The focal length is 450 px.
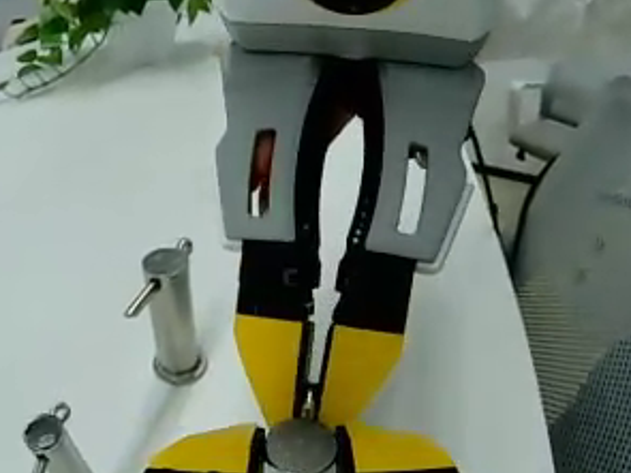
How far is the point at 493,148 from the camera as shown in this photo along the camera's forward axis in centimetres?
233.1

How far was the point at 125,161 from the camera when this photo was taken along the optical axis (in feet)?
1.332

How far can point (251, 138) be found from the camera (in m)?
0.134

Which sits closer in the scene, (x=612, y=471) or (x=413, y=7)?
(x=413, y=7)

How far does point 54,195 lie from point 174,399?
0.242 m

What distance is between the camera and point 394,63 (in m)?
0.129

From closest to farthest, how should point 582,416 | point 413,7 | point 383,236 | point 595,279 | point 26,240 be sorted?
point 413,7, point 383,236, point 582,416, point 595,279, point 26,240

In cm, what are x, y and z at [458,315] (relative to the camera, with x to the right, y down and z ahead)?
(8.7, 4.8, 26.3)

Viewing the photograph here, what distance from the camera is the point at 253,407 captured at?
197 mm

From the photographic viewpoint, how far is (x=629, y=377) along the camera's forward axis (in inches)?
7.94

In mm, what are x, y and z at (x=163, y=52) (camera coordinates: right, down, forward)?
(-297, -365, 807)

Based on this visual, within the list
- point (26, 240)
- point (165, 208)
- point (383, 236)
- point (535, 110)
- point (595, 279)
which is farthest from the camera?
point (535, 110)

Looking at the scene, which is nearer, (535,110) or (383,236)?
(383,236)

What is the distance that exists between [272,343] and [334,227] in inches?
8.25

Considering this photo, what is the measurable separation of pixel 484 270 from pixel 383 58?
218 mm

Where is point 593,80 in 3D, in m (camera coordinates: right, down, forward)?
(1.252, -0.686, 1.659)

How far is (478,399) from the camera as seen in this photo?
0.209 meters

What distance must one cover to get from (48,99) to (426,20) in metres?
0.669

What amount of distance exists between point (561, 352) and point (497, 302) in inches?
2.18

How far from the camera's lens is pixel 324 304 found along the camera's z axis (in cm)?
26.2

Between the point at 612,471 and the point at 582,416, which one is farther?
the point at 582,416

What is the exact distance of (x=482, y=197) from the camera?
0.401 metres

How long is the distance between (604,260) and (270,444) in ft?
0.777
